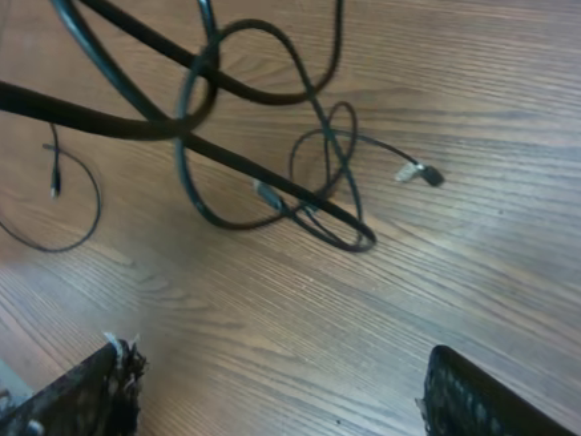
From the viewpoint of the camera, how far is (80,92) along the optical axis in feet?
2.078

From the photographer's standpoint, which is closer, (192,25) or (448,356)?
(448,356)

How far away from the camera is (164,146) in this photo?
0.545 metres

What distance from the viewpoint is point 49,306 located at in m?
0.648

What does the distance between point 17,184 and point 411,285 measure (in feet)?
2.138

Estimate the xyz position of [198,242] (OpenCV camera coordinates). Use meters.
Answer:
(-0.109, 0.029, 0.512)

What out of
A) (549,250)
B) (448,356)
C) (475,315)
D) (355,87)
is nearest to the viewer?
(448,356)

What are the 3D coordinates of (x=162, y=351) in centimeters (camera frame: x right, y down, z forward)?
(-15.7, 16.4, 53.3)

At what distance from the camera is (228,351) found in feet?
1.595

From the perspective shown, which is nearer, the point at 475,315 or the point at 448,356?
the point at 448,356

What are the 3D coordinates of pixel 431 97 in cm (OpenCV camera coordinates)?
(12.7, -10.9, 38.7)

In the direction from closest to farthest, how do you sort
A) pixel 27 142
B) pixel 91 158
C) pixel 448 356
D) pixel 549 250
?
1. pixel 448 356
2. pixel 549 250
3. pixel 91 158
4. pixel 27 142

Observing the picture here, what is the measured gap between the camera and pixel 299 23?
1.495 feet

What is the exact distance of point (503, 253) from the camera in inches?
13.97

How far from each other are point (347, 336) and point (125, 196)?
34.9 cm

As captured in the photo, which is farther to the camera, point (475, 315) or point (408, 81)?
point (408, 81)

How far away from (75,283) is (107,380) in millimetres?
617

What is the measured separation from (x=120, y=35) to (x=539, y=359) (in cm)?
62.4

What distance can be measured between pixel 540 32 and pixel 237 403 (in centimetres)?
46.1

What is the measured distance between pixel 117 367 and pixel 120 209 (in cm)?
53.9

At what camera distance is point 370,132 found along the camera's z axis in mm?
414

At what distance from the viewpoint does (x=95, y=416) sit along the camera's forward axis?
7.1 cm

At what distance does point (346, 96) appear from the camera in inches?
16.80
